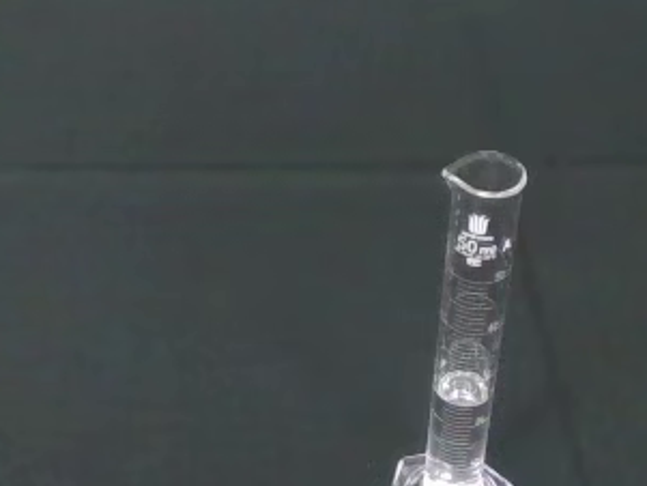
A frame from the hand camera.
The distance between the lens and the surface at (9, 194) is 0.779 m.
Of the surface at (553, 233) and the surface at (390, 452), the camera is farther from the surface at (553, 233).
Measured from the camera, the closer of the surface at (437, 153) and the surface at (29, 336) is the surface at (29, 336).
The distance between the camera and the surface at (327, 250) comes out to 0.747 m.
Along the camera's viewing axis, the surface at (544, 224) is 0.767 m out.
The surface at (29, 336) and the surface at (553, 233) sit about 0.302 m from each other.
